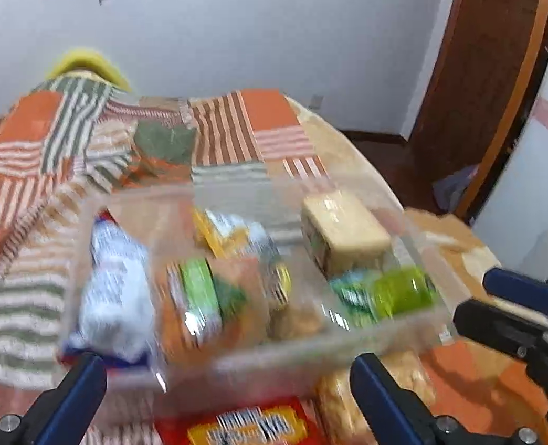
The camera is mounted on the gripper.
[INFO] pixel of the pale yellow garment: pale yellow garment not visible
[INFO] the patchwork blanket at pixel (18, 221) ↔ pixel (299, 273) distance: 28.2 centimetres
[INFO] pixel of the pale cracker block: (344, 232)
